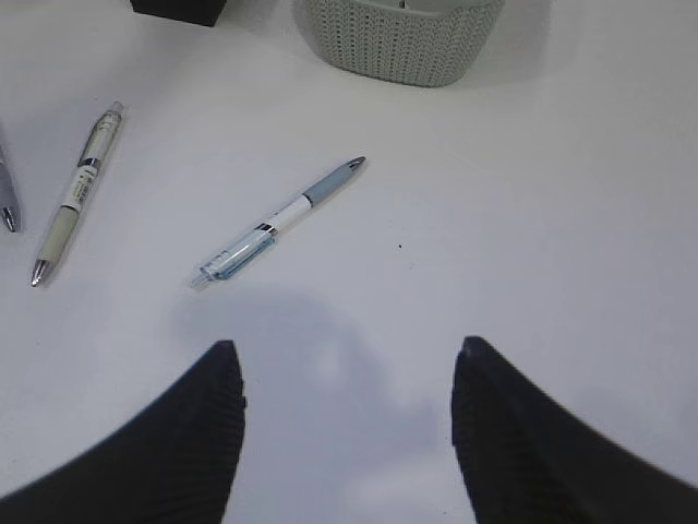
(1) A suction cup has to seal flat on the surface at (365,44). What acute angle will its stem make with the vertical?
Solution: 79°.
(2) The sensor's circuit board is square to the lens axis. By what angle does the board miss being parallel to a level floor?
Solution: 27°.
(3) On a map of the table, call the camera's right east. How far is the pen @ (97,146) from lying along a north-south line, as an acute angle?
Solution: 3°.
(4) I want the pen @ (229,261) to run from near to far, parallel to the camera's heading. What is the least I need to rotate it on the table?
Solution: 44°.
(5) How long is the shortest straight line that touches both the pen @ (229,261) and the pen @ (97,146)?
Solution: 8.5 cm.
